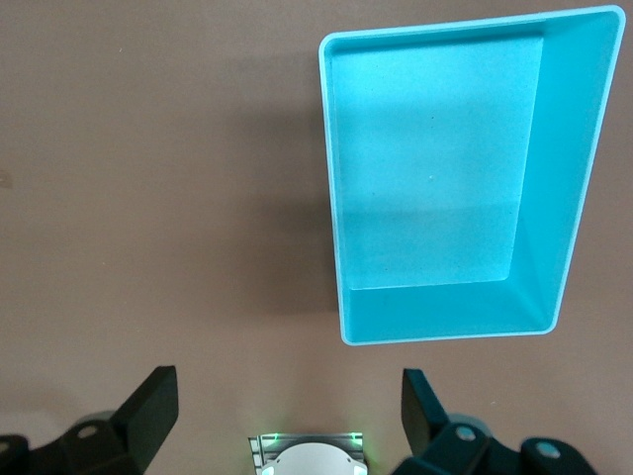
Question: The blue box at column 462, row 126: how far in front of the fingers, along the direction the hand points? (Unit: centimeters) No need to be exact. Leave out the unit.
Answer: 28

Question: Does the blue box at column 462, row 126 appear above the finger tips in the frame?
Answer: yes

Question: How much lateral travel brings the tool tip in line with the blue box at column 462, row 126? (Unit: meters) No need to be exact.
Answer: right by 0.17

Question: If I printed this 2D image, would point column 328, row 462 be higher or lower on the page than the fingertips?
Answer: lower

